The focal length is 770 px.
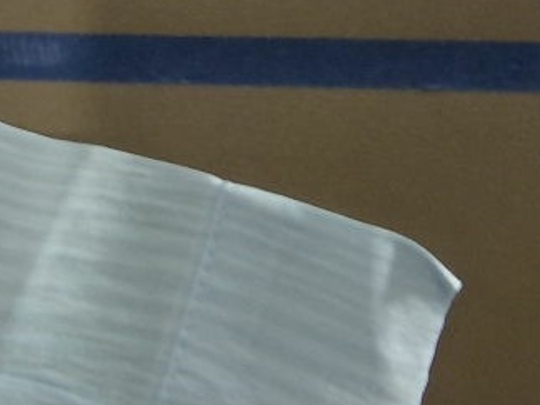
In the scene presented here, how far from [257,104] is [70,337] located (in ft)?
0.198

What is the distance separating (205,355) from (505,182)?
0.069 m

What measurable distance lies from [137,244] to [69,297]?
0.018 meters

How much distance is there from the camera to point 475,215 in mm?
158

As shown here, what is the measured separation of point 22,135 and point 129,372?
52 millimetres

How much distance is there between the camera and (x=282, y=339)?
6.20 inches

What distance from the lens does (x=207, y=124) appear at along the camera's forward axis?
0.509ft

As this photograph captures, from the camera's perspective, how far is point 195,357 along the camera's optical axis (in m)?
0.157

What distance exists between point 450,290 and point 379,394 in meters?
0.025

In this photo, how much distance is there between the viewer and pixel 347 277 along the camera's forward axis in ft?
0.514

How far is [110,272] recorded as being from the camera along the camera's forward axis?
155mm

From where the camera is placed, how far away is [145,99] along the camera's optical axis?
154 mm

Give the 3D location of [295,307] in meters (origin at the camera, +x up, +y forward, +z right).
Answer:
(-0.021, 0.157, 0.005)

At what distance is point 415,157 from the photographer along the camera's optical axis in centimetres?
15.7

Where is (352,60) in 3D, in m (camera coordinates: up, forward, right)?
(0.028, 0.155, 0.017)

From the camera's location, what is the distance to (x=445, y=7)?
0.155m

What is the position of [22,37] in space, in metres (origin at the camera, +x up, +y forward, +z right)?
(0.034, 0.152, -0.051)

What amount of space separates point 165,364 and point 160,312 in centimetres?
1.0
